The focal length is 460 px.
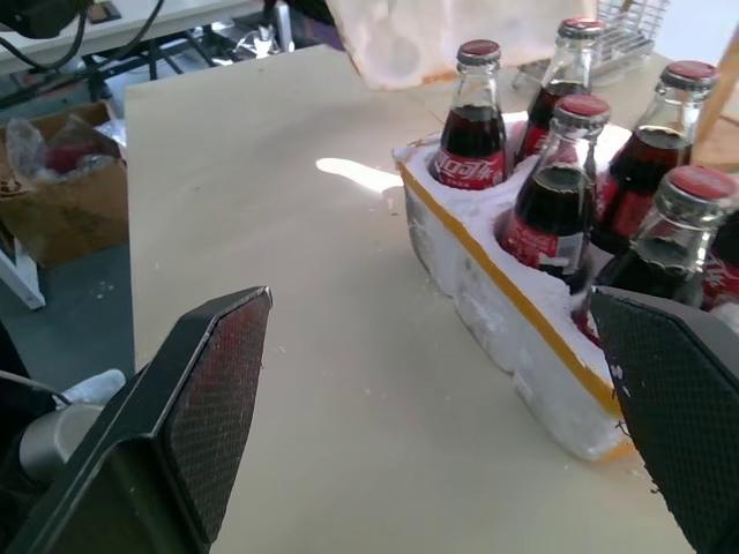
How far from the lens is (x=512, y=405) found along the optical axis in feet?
1.050

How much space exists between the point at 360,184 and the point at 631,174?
0.290 m

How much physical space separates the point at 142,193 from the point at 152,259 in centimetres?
12.4

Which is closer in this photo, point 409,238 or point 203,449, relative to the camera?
point 203,449

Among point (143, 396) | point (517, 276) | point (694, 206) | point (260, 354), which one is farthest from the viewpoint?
point (517, 276)

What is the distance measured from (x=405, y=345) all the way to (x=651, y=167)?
20.7cm

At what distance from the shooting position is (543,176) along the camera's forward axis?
0.262 meters

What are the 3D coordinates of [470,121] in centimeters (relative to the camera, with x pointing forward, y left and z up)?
(31.6, -7.3, 10.8)

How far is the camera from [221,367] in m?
0.072

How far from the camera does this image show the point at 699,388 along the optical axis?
66 millimetres

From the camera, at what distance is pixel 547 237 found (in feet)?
0.898

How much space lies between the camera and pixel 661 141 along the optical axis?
0.274 meters

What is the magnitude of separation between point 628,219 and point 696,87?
3.33 inches

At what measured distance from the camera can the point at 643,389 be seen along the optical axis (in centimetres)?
8.1

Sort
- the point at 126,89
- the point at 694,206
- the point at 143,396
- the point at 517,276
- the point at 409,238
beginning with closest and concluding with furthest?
the point at 143,396 < the point at 694,206 < the point at 517,276 < the point at 409,238 < the point at 126,89

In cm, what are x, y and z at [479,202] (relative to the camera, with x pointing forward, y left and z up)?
(32.3, -8.1, 5.2)

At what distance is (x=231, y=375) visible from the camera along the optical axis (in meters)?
0.077

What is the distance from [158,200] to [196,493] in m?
0.522

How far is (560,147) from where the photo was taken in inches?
9.73

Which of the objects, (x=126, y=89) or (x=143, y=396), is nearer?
(x=143, y=396)

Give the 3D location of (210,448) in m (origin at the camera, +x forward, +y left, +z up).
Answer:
(0.068, 0.023, -0.026)

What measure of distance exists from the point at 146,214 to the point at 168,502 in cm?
50.9

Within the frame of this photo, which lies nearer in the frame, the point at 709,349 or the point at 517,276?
the point at 709,349
